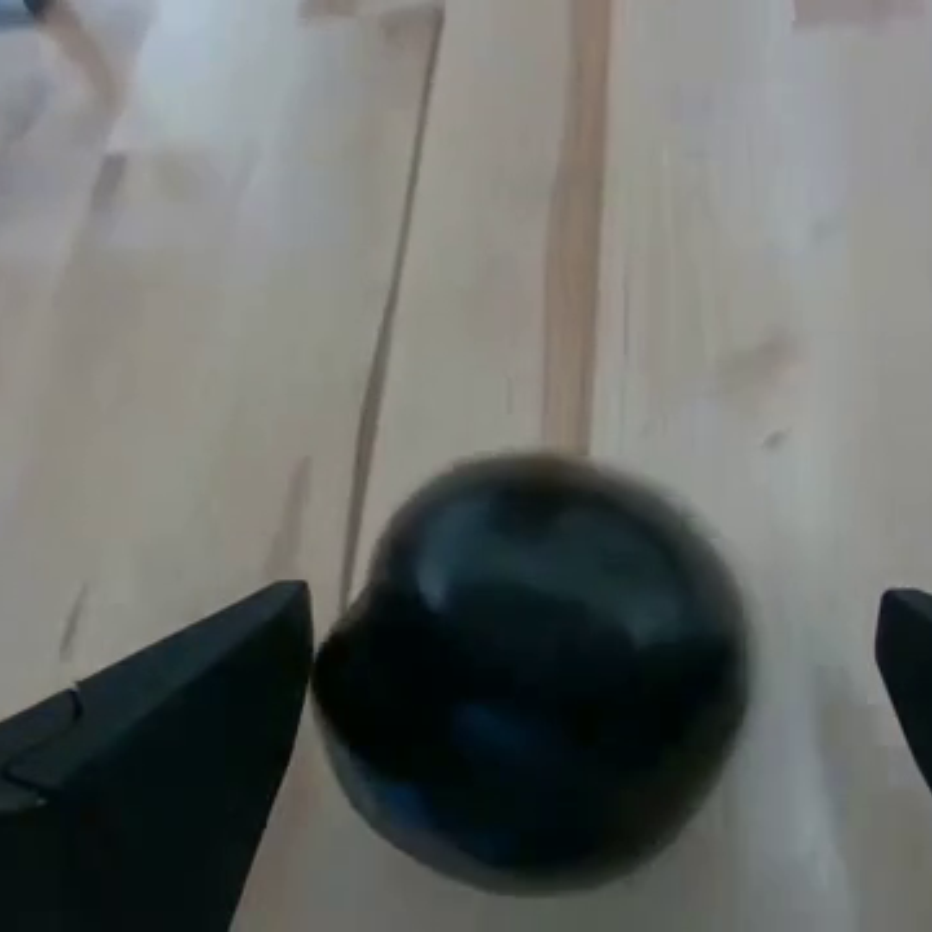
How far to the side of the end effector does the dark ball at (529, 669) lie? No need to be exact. left: 9 millimetres
